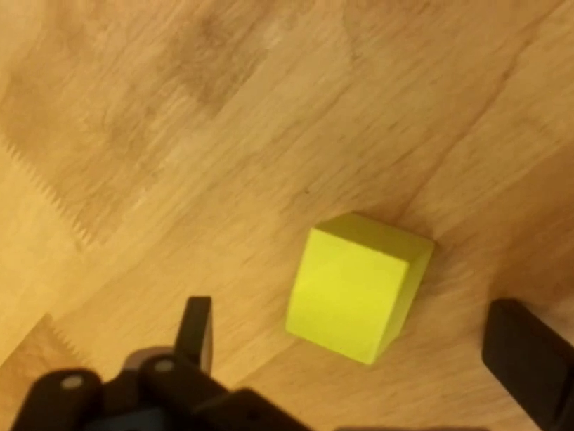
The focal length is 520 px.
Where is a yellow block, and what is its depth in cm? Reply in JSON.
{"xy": [350, 291], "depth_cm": 14.1}
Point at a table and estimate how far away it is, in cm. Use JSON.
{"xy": [116, 106], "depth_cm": 18.7}
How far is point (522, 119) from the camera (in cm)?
14.0
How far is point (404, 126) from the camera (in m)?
0.15
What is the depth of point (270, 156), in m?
0.17
